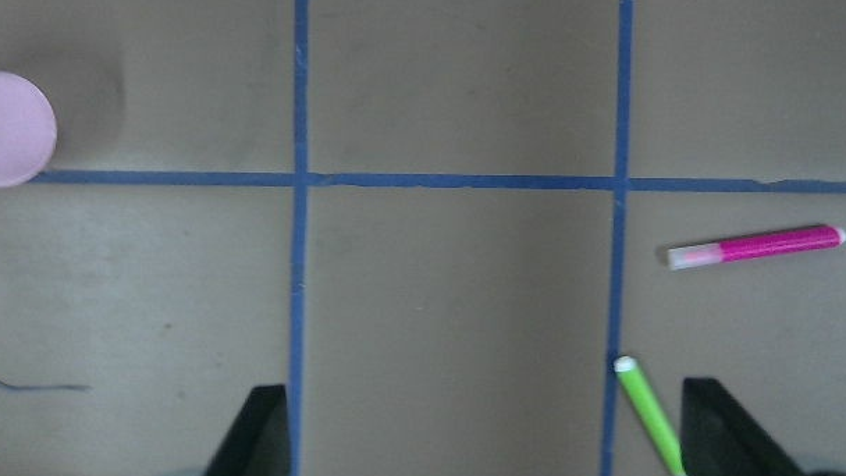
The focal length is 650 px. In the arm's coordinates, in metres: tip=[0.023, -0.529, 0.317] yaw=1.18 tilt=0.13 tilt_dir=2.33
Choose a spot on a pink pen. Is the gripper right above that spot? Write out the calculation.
Pink pen: at (824, 235)
Going straight down, the gripper lands at: (427, 246)
Offset right in the picture ≈ 0.299 m
Offset up in the picture ≈ 0.001 m
Picture right, in the arm's axes = (cos(yaw), sin(yaw)) = (cos(1.18), sin(1.18)) = (0.381, 0.925)
Picture up, in the arm's axes = (-sin(yaw), cos(yaw)) = (-0.925, 0.381)
Move = offset right × picture right + offset up × picture up = 0.299 × (0.381, 0.925) + 0.001 × (-0.925, 0.381) = (0.113, 0.277) m
Goal = tip + move = (0.023, -0.529) + (0.113, 0.277) = (0.136, -0.252) m
Length of the move = √(0.113² + 0.277²) = 0.299 m
Lined up (within 0.02 m)? 0.299 ≥ 0.02, so no
